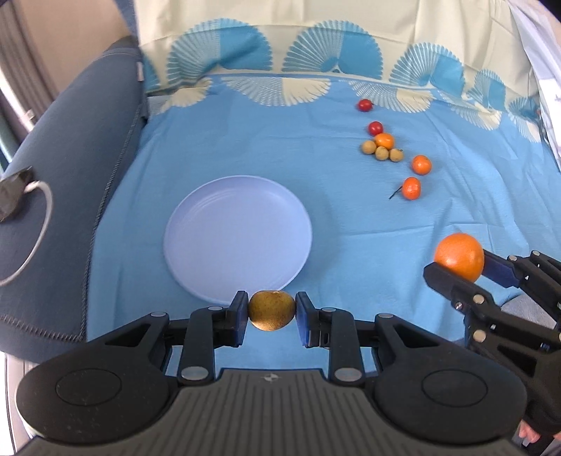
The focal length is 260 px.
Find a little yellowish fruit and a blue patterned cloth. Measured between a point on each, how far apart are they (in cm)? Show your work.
Little yellowish fruit: at (271, 310), depth ≈ 13.0 cm
Blue patterned cloth: at (297, 132), depth ≈ 46.3 cm
Gap in the image plane ≈ 23.6 cm
Depth gap = 46.3 - 13.0 = 33.3 cm
Straight-line distance = √(gap in the image plane² + depth gap²) = √(23.6² + 33.3²) = 40.8 cm
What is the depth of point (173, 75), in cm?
49.9
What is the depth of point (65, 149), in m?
0.28
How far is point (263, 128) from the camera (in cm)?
46.7
